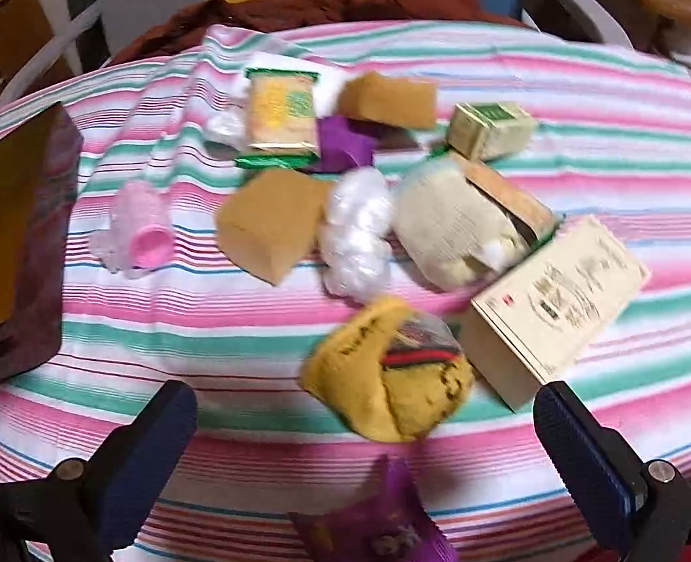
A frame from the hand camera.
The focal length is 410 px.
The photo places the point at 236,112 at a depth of 29 cm.
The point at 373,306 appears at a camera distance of 19 cm.
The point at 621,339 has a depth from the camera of 20 cm.
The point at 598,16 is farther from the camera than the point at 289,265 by 23 cm.
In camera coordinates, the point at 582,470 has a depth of 8 cm.
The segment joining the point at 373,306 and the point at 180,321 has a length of 12 cm.
